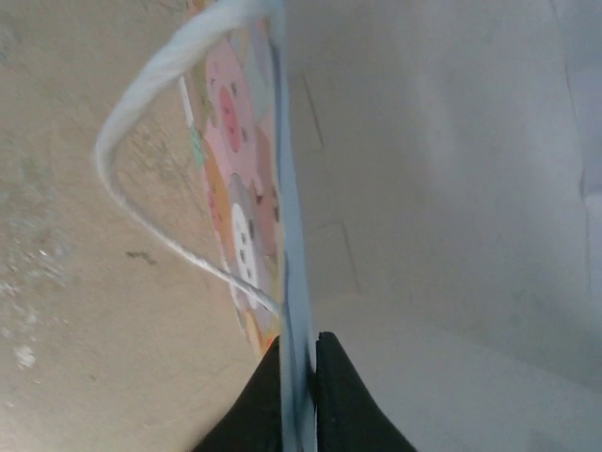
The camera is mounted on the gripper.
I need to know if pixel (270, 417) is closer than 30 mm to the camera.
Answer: nope
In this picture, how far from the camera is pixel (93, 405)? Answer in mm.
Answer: 272 mm
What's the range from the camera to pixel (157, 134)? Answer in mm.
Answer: 286 mm
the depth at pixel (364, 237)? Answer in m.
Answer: 0.349 m
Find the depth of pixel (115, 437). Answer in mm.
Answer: 278 mm
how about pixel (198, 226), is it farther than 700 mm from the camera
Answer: nope
